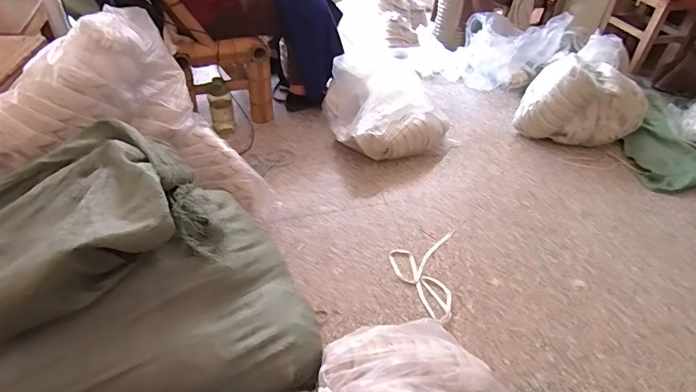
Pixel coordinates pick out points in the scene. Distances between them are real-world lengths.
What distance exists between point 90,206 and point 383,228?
804 mm

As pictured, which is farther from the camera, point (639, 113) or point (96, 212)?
point (639, 113)

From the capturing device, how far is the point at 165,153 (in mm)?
793

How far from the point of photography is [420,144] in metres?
1.481

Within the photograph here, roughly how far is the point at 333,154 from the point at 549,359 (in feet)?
2.996

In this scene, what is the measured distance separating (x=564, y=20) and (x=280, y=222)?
1617 millimetres

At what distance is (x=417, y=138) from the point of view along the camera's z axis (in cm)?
146.9

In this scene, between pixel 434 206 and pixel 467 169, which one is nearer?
pixel 434 206

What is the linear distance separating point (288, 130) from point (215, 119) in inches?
10.79

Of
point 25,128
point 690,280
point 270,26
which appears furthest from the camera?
point 270,26

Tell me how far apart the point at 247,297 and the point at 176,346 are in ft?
0.508

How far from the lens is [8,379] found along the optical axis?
0.589 m

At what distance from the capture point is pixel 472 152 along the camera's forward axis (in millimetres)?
1564

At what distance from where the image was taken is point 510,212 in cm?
134.2

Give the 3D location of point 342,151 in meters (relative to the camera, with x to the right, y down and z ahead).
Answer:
(-0.020, -0.162, 1.526)

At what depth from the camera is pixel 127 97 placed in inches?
38.13

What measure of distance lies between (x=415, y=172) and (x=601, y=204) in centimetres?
60.2

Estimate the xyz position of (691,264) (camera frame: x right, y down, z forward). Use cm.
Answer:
(97.5, 19.5, 119.0)

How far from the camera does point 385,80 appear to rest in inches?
62.06

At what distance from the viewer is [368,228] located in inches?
49.57

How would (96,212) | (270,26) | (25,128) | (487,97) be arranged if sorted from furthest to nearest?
(487,97), (270,26), (25,128), (96,212)

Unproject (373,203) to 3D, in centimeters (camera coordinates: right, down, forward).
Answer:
(8.1, 2.4, 133.9)

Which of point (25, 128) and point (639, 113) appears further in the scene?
point (639, 113)
